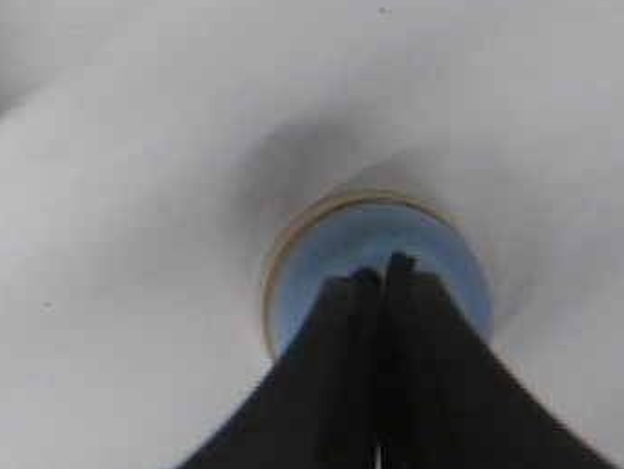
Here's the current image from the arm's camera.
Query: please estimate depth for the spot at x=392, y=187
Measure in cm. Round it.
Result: Around 25 centimeters
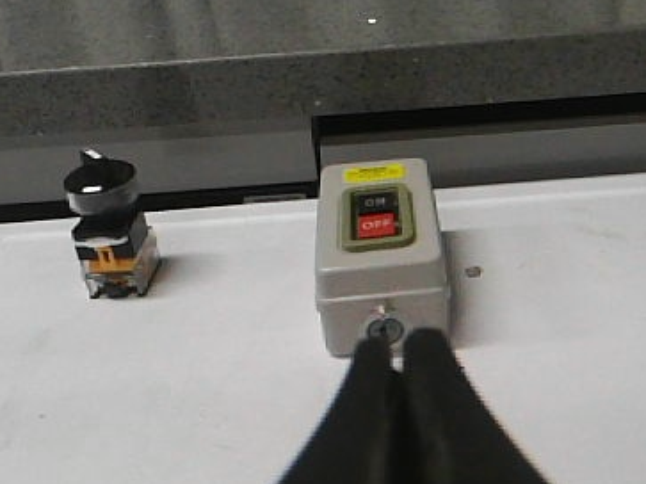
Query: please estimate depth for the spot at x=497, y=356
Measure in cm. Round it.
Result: Around 39 centimeters
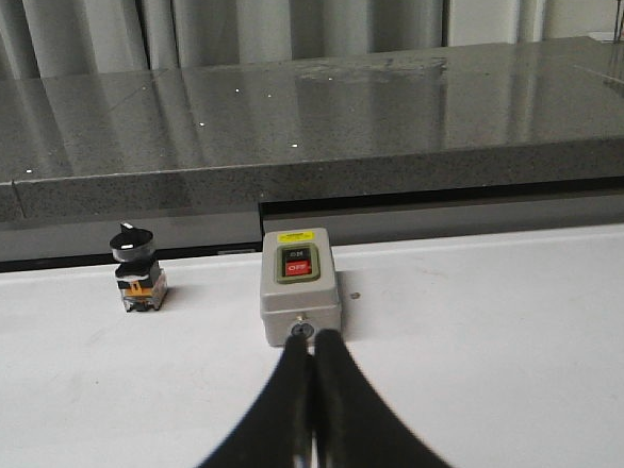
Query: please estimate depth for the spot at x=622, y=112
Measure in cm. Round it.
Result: Around 55 centimeters
